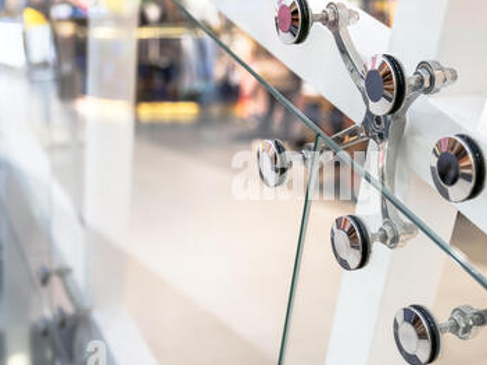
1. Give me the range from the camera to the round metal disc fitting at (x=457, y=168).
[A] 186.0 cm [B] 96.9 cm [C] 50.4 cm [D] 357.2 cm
B
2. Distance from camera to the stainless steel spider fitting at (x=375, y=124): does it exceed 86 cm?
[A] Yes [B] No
A
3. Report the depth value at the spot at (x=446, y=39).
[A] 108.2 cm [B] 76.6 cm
A
